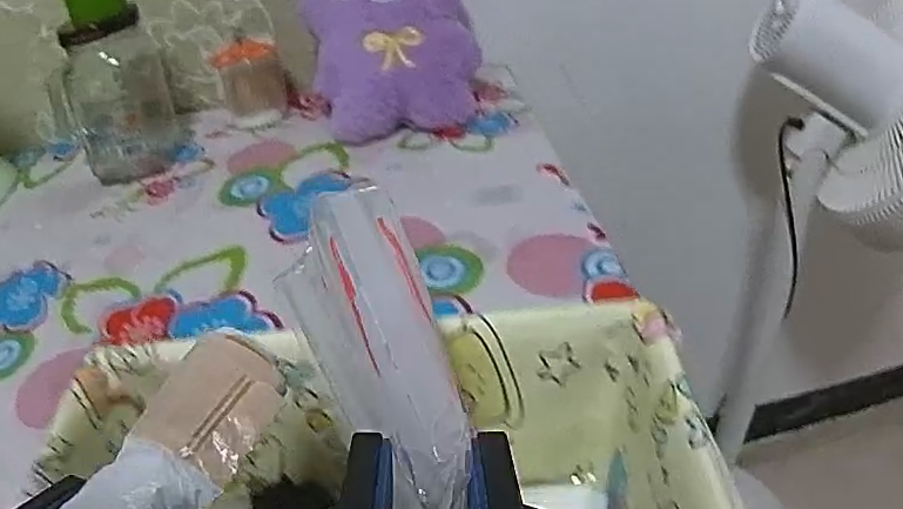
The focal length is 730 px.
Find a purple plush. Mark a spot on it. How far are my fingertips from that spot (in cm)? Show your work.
Where the fingertips would meet: pixel (430, 473), depth ≈ 12.9 cm
Purple plush: pixel (402, 59), depth ≈ 55.0 cm
Forward = object depth - fingertip depth = 55.0 - 12.9 = 42.1 cm
Right of the fingertips ≈ -1.9 cm
Down from the fingertips ≈ -20.4 cm
Distance = sqrt(forward^2 + right^2 + down^2) = sqrt(42.1^2 + (-1.9)^2 + (-20.4)^2) = 46.8 cm
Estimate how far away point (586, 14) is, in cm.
68.9
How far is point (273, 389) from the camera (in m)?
0.157
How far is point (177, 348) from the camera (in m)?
0.231
